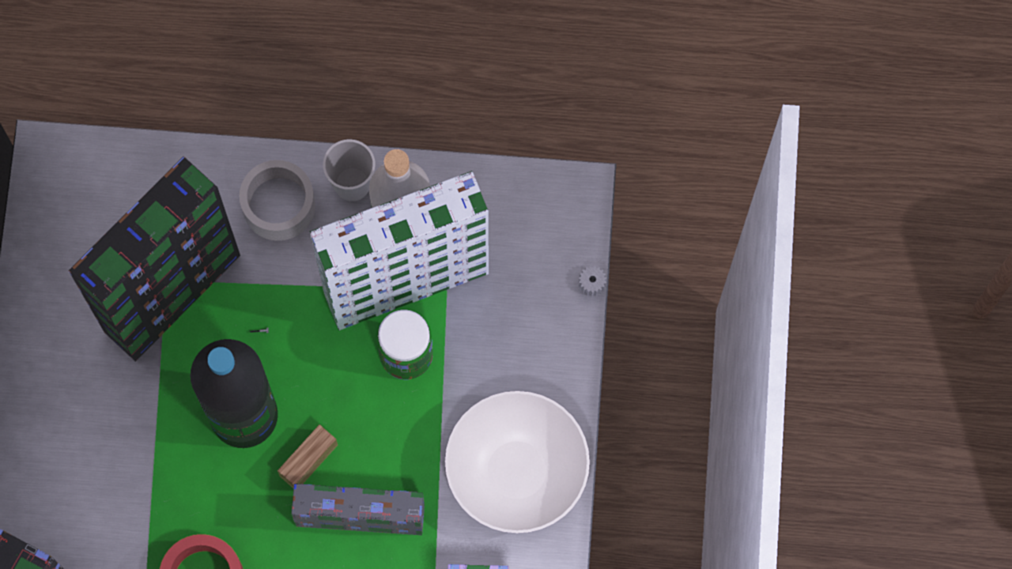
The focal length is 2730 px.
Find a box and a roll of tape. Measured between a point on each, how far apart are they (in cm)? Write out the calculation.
Box: pixel (358, 509), depth ≈ 338.7 cm
Roll of tape: pixel (268, 174), depth ≈ 356.7 cm
Difference in the image plane ≈ 44.2 cm
Depth difference = 356.7 − 338.7 = 18.0 cm
Straight-line distance = √(difference in the image plane² + depth difference²) = √(44.2² + 18.0²) = 47.7 cm
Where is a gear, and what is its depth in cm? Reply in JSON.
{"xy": [594, 276], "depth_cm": 353.8}
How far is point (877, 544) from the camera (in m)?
4.256
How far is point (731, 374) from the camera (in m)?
3.894
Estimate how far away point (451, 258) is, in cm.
341.5
